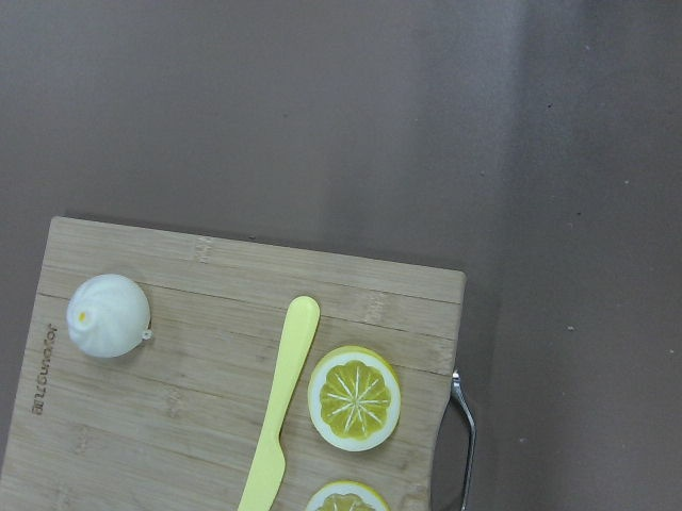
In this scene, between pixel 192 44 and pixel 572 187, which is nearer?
pixel 572 187

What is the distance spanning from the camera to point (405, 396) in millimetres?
309

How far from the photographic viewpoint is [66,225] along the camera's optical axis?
1.304ft

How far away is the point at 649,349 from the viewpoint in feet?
0.960

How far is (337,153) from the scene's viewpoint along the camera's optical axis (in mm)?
359

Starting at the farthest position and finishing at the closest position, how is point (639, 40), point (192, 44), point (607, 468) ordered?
1. point (192, 44)
2. point (639, 40)
3. point (607, 468)

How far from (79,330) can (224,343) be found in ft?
0.320

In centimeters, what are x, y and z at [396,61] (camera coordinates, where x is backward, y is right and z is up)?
(-35.5, 3.9, 13.9)

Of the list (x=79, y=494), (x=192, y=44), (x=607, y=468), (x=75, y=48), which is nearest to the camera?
(x=607, y=468)

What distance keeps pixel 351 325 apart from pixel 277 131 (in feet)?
0.520

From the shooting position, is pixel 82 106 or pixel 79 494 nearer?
pixel 79 494

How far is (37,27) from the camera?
450 millimetres

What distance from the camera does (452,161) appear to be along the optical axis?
1.102 feet

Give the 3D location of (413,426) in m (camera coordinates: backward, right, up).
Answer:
(-0.306, 0.044, -0.107)

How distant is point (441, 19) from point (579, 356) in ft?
0.806

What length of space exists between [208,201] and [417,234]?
164 mm

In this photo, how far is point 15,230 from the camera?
0.429 metres

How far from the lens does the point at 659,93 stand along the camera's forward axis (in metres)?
0.307

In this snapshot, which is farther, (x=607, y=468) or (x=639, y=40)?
(x=639, y=40)

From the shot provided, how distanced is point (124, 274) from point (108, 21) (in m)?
0.228

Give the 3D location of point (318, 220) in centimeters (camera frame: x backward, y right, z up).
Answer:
(-35.6, -1.8, 2.4)

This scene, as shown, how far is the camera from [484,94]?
0.335m

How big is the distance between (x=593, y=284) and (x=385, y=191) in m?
0.146
